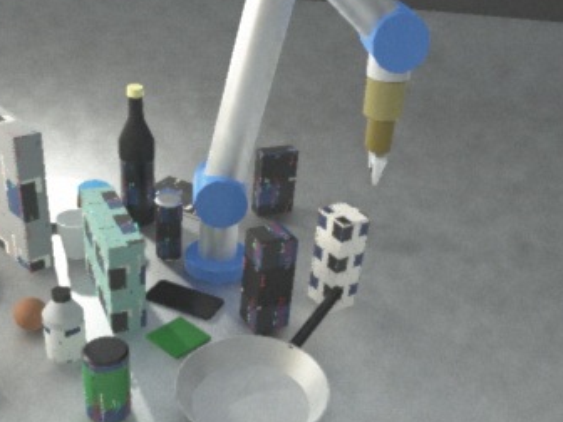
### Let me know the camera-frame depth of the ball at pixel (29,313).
1.12 meters

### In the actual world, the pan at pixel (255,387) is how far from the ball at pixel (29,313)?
0.40 meters

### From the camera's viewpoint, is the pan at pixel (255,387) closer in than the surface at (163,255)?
yep

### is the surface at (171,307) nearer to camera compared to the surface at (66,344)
nope

